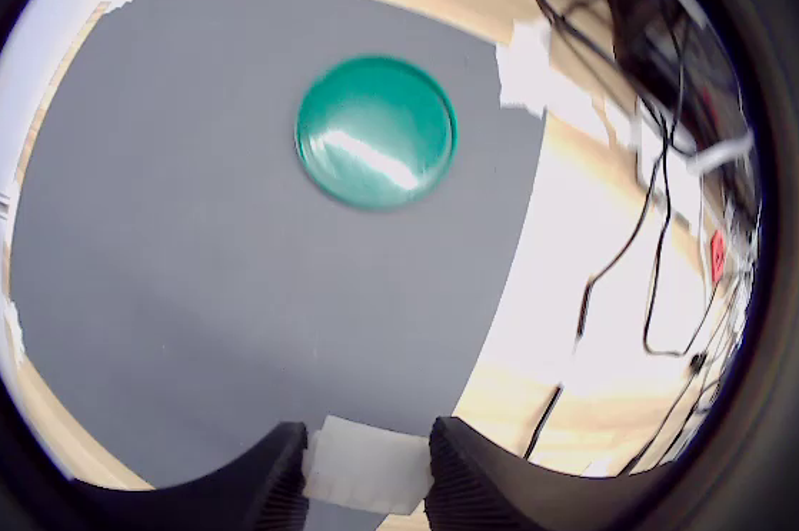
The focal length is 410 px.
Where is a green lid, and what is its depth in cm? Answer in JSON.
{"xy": [376, 132], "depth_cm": 21.4}
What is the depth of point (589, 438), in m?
0.19
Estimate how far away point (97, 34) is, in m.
0.23
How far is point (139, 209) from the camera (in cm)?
20.5
